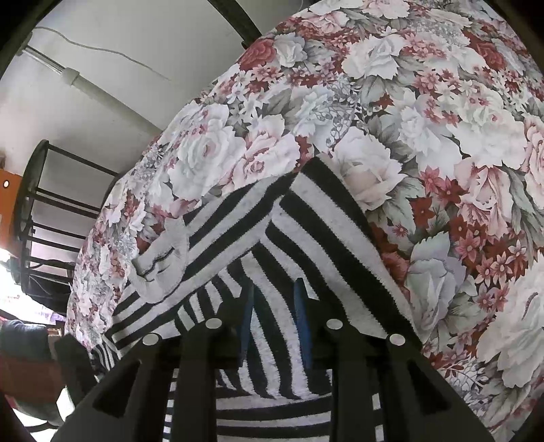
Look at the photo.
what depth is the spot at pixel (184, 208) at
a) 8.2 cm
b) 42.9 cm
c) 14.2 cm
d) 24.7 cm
d) 24.7 cm
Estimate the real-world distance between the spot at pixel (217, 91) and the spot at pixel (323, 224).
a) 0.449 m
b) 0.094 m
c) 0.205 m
c) 0.205 m
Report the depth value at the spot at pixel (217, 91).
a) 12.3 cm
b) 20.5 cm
b) 20.5 cm
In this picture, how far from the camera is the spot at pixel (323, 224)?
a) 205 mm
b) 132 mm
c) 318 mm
b) 132 mm
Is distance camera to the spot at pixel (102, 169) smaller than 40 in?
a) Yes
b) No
a) Yes
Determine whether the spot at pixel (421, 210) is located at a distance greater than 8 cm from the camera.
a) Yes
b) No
a) Yes
